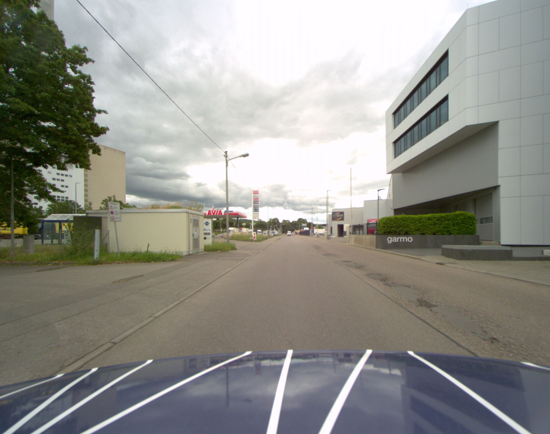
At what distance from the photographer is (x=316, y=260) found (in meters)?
13.0

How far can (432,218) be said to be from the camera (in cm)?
1607

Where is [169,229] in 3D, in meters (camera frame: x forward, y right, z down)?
(14.65, -6.31, 0.78)

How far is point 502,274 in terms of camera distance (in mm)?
7499

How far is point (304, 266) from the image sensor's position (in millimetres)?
10828

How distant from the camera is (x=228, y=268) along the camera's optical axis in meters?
11.0

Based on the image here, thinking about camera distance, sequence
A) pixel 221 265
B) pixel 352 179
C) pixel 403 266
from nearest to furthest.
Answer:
pixel 403 266 < pixel 221 265 < pixel 352 179

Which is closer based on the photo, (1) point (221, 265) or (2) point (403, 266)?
(2) point (403, 266)

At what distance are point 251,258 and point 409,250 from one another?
10990 millimetres

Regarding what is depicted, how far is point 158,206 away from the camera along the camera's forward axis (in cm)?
1531

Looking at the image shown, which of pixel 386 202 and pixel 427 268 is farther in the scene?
pixel 386 202

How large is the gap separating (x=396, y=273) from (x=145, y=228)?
14017 mm

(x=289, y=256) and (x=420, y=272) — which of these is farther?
(x=289, y=256)

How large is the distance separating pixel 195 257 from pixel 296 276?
8388mm

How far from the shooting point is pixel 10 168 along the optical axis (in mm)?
14397

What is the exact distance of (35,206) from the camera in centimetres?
1540

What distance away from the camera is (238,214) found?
159 ft

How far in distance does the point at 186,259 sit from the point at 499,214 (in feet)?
66.4

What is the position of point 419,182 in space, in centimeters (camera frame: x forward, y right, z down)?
(2418, 1546, -362)

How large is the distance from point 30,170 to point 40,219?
3.32 metres

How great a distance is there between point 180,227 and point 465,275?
14.3 metres

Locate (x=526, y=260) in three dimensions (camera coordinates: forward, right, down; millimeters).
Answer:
(9159, 10780, 1849)

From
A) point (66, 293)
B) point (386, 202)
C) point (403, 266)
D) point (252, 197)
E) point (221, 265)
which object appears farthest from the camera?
point (386, 202)
